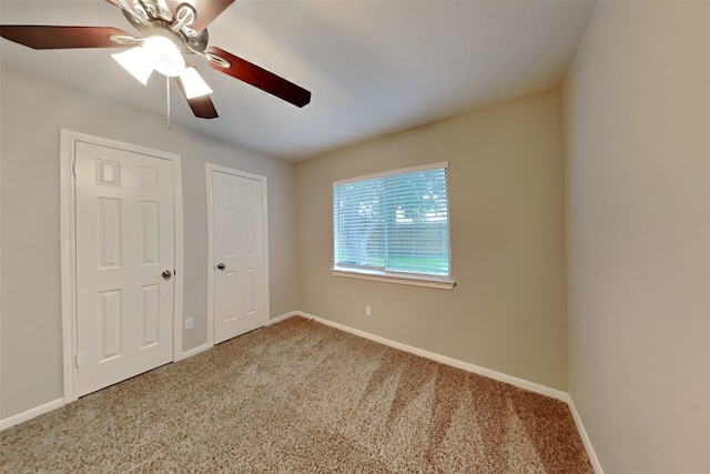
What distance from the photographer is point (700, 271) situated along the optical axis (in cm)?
60

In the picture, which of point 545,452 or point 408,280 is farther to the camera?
point 408,280

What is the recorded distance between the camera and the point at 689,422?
0.63 meters

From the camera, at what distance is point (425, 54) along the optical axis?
141 centimetres

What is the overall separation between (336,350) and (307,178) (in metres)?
2.31

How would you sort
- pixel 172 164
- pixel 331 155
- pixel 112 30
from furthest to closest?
pixel 331 155, pixel 172 164, pixel 112 30

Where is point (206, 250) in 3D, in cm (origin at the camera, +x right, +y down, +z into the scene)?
(-162, 15, 253)

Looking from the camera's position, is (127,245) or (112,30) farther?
(127,245)

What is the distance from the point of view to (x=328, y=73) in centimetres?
156

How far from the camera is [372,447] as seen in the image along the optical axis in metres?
1.35

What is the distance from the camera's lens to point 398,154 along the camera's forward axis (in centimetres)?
247

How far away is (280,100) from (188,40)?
843 mm

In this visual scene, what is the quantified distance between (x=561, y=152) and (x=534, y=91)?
0.52 metres

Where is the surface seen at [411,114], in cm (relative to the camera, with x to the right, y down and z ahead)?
(51, -112, 211)

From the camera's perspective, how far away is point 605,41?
105 cm

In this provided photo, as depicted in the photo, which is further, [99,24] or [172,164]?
[172,164]

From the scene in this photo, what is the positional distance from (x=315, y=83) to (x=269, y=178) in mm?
1754

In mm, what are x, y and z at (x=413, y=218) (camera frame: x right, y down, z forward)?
(606, -196, 2396)

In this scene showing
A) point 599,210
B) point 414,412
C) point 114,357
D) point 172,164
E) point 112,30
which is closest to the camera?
point 112,30

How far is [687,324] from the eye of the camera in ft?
2.11

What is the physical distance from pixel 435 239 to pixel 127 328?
290 cm

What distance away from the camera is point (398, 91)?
1.76 m

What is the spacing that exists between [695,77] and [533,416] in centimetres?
191
